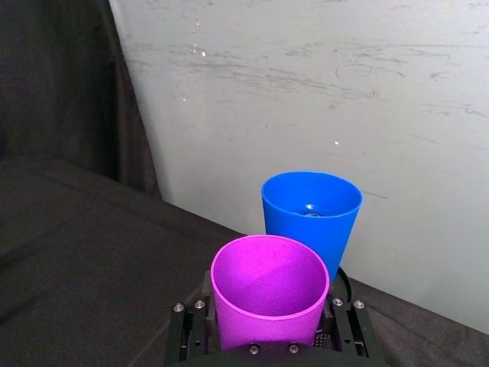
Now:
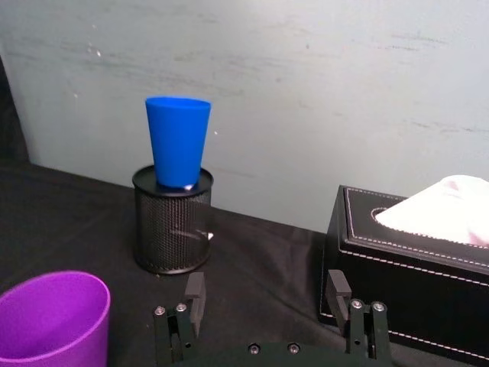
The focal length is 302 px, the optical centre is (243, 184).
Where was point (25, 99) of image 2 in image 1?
[142, 104]
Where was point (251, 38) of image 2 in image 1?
[394, 18]
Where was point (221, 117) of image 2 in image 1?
[345, 124]
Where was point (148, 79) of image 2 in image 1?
[256, 80]
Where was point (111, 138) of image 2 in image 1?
[219, 143]
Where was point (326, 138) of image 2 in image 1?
out of view
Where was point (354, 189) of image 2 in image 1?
out of view
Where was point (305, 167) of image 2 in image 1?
[465, 194]
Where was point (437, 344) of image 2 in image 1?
out of view
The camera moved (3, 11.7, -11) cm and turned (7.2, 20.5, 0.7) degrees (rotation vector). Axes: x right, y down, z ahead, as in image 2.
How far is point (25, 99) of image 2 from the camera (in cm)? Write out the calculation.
Match in image 1: (142, 104)
Lens distortion: small
Without the rotation = (142, 104) rotated by (-7.2, -20.5, -0.7) degrees = (3, 133)
Disparity in y = 133 - 99 = 34 px
Pixels from centre = 133 - 184 = -51 px
Depth = (focal length × move down - pixels from centre × move ahead) / disparity = (302 × 11.7 - (-51) × (-11)) / 34 = (3533.4 - 561) / 34 = 2972.4 / 34 = 87.4 cm
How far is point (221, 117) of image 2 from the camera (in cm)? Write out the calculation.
Match in image 1: (345, 124)
Lens distortion: small
Without the rotation = (345, 124) rotated by (-7.2, -20.5, -0.7) degrees = (232, 165)
Disparity in y = 165 - 117 = 48 px
Pixels from centre = 165 - 184 = -19 px
Depth = (focal length × move down - pixels from centre × move ahead) / disparity = (302 × 11.7 - (-19) × (-11)) / 48 = (3533.4 - 209) / 48 = 3324.4 / 48 = 69.3 cm
